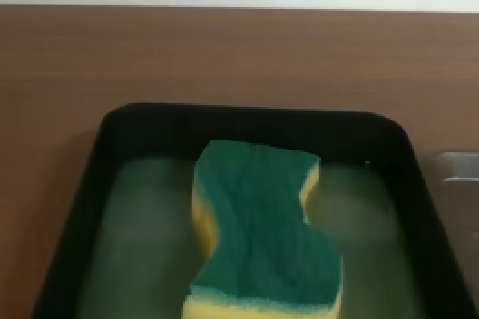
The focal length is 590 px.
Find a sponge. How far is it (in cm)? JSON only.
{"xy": [269, 281], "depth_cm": 26.7}
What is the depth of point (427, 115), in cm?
45.6
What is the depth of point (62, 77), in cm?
48.6
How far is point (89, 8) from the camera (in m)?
0.614
